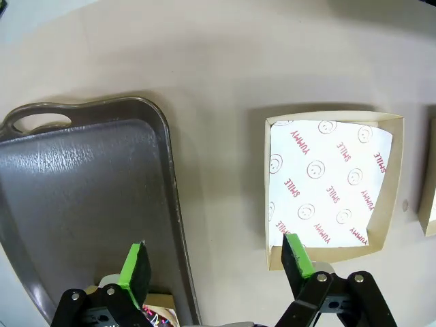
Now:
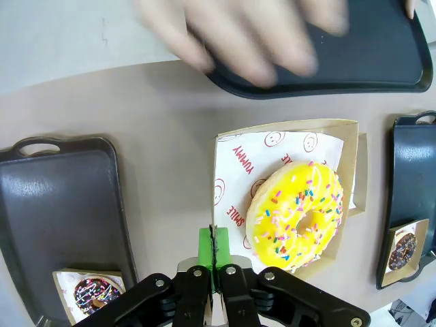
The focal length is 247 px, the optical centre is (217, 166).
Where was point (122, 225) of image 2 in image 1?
[176, 234]
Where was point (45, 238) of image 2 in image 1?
[64, 246]
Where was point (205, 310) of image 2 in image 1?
on the gripper
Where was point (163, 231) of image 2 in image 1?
[240, 241]
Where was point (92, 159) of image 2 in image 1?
[125, 133]
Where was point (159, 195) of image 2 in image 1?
[237, 189]
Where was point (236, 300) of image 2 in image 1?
on the gripper
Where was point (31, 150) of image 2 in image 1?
[32, 124]
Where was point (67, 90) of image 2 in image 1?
[81, 28]
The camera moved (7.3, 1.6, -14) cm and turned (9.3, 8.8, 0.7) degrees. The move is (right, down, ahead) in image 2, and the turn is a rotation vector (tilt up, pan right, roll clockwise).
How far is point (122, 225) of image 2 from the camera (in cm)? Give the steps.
Match in image 1: (176, 234)
Lens distortion: too large to triangulate
Estimated depth ≈ 36.3 cm
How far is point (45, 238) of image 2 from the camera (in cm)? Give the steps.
Match in image 1: (64, 246)
Lens distortion: too large to triangulate
Estimated depth ≈ 34.9 cm
